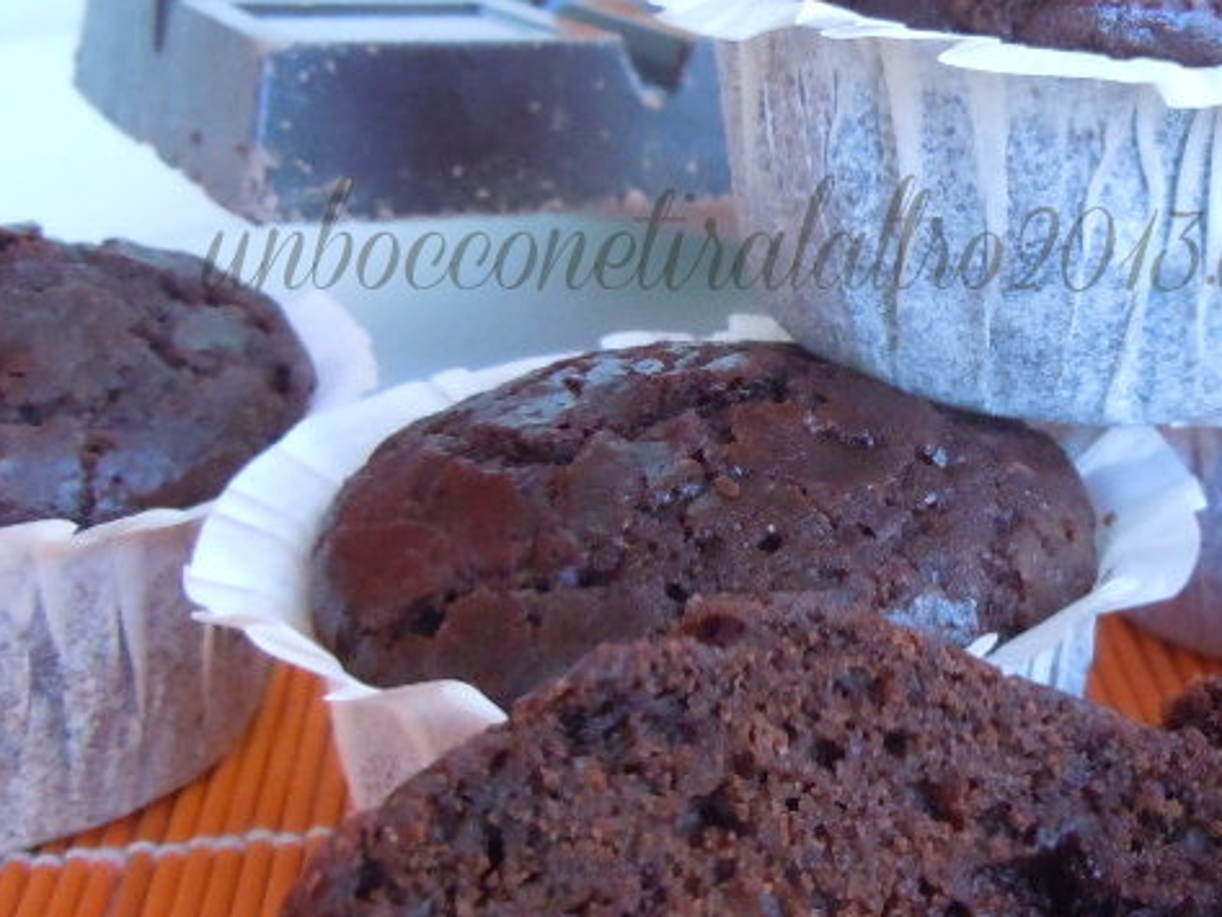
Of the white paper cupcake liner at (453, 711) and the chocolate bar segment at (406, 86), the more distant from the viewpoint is the chocolate bar segment.
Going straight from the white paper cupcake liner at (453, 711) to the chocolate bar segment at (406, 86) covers 3.9 inches.
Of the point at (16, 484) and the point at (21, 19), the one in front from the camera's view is the point at (16, 484).
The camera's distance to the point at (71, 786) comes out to 12.4 inches.
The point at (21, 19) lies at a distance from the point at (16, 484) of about 7.4 inches.
